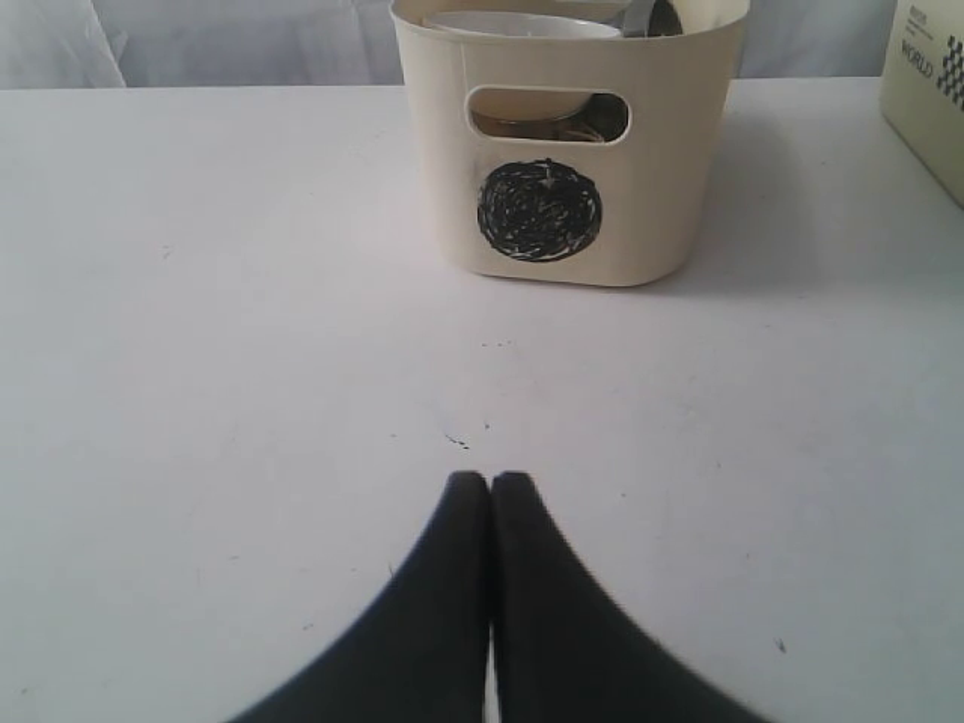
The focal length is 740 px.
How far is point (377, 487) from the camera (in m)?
0.316
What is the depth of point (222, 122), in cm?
64.0
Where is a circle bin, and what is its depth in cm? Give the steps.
Position in the image: (577, 211)
Edges: (417, 143), (714, 143)
Apparent span = 714 − 417 = 297 px
Real span ≈ 15.1 cm
Distance from the camera = focal length × real span / apparent span = 740 × 15.1 / 297 = 37.6 cm
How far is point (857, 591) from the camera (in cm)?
26.9
